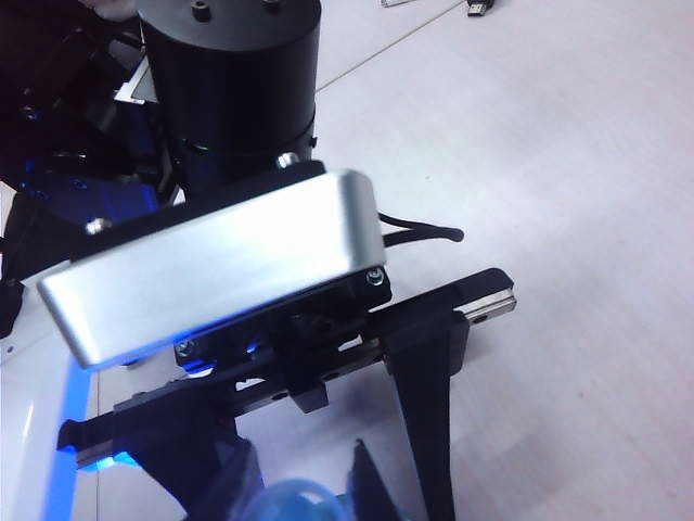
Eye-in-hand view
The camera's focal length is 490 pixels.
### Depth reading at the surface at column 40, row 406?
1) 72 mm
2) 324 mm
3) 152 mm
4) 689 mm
2) 324 mm

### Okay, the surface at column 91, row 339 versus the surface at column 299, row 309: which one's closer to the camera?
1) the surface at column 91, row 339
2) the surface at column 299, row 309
1) the surface at column 91, row 339

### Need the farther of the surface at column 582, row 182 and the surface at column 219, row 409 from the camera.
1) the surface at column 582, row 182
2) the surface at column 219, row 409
1) the surface at column 582, row 182

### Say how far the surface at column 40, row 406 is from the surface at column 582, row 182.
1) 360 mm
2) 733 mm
1) 360 mm

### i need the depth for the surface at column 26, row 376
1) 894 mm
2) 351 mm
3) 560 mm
2) 351 mm

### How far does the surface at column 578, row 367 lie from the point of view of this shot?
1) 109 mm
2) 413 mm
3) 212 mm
3) 212 mm

